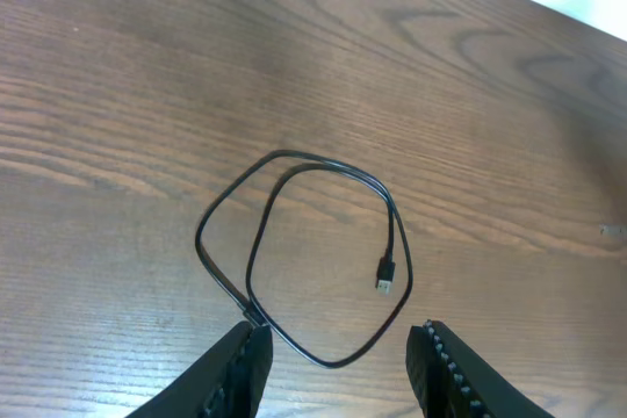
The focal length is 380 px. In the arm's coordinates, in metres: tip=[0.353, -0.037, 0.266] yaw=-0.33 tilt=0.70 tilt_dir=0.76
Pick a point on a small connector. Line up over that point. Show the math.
Small connector: pixel (387, 266)
Where the gripper would land: (232, 286)
Error right in the image ≈ 0.156 m
Error up in the image ≈ 0.020 m
Image right, in the arm's axes = (cos(yaw), sin(yaw)) = (cos(-0.33), sin(-0.33)) = (0.946, -0.324)
Image up, in the arm's axes = (-sin(yaw), cos(yaw)) = (0.324, 0.946)
Move = error right · image right + error up · image up = 0.156 · (0.946, -0.324) + 0.020 · (0.324, 0.946) = (0.154, -0.032) m
New position = tip + move = (0.353, -0.037) + (0.154, -0.032) = (0.507, -0.069) m
Distance to move = √(0.154² + (-0.032)²) = 0.157 m
Lined up already (within 0.02 m)? 0.157 ≥ 0.02, so no
